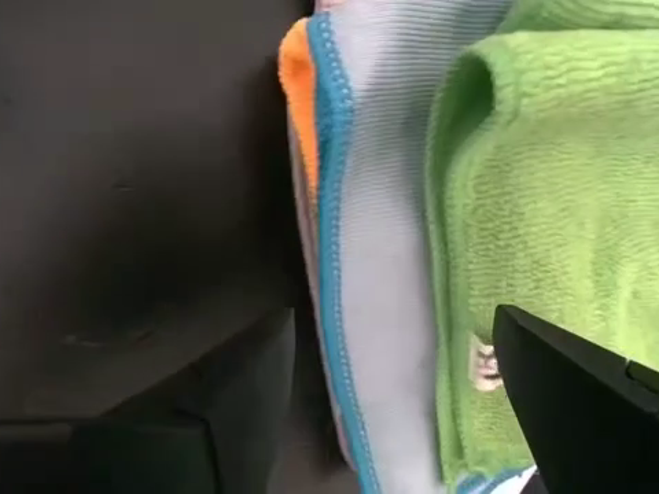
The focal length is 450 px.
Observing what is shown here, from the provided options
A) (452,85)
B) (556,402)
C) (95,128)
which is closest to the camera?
(556,402)

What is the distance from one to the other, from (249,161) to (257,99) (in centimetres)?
2.0

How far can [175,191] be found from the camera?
0.138m

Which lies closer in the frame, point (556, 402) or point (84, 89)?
point (556, 402)

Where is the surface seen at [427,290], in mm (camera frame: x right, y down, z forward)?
(30, 13, 133)

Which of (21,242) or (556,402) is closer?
(556,402)

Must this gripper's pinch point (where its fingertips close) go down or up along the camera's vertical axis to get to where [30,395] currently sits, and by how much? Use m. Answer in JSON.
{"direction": "down", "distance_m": 0.023}

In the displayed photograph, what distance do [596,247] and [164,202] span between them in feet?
0.447

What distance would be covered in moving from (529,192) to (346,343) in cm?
6.8

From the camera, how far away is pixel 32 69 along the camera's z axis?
122mm

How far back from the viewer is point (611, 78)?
10.5cm

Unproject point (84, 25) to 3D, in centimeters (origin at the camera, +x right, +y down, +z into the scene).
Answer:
(-6.6, -6.0, 12.5)

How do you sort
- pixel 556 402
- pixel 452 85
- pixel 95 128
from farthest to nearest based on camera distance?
pixel 95 128
pixel 452 85
pixel 556 402

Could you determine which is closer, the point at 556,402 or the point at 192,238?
the point at 556,402

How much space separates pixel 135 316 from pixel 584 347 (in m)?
0.122

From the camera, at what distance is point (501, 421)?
13.9 cm

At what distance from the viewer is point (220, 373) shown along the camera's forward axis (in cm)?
7.1

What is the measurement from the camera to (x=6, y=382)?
128 mm

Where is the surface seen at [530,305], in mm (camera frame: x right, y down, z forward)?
(60, 17, 129)

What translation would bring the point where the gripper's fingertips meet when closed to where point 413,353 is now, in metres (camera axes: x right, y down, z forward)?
(0.010, 0.013, 0.029)

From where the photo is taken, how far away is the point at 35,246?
0.127 meters

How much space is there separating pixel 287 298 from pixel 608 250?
0.109m

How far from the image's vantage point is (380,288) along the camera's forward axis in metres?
0.129

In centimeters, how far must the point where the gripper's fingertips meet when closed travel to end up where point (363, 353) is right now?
2.7

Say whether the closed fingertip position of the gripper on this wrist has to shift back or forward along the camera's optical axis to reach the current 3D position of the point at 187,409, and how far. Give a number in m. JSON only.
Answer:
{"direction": "back", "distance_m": 0.048}

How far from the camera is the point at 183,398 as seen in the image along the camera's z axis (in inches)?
2.51

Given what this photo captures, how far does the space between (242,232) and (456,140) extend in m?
0.073
